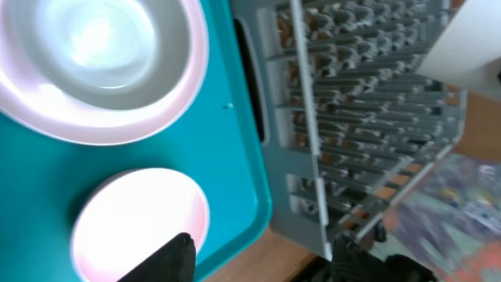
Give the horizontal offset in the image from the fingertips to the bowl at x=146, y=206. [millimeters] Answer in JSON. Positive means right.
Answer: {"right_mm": -124}
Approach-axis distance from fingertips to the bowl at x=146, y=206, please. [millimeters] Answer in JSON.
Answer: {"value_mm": 165}
